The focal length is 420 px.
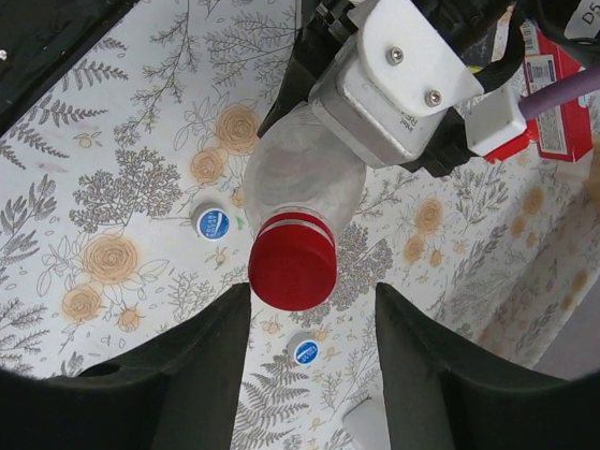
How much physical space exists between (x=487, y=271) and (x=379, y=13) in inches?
18.75

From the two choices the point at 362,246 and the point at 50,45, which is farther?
the point at 362,246

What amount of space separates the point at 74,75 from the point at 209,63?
9.6 centimetres

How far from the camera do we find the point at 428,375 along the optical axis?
0.075 m

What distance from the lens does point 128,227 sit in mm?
338

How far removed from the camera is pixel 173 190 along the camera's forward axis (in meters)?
0.347

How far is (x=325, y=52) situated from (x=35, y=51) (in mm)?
217

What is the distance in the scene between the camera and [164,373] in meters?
0.072

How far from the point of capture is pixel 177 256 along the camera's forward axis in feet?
1.182

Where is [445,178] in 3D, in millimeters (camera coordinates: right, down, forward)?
(165, -52, 470)

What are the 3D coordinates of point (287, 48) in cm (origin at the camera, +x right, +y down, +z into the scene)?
(-1.1, -14.9, 36.1)

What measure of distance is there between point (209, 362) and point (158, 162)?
0.273m

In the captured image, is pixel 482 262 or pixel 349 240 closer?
pixel 349 240

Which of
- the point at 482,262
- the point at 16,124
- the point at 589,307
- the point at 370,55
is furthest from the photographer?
the point at 589,307

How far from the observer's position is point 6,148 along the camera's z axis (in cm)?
29.4

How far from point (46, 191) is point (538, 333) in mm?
662

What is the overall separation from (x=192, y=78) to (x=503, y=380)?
12.78 inches

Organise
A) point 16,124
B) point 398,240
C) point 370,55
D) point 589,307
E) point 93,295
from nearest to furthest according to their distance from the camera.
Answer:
1. point 370,55
2. point 16,124
3. point 93,295
4. point 398,240
5. point 589,307

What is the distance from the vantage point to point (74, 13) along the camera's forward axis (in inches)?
11.66

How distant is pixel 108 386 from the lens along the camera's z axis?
0.185 feet

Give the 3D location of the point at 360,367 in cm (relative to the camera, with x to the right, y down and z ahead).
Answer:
(7.0, 16.5, 48.0)

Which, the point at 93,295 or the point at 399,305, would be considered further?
the point at 93,295

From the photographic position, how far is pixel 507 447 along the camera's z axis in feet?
0.167
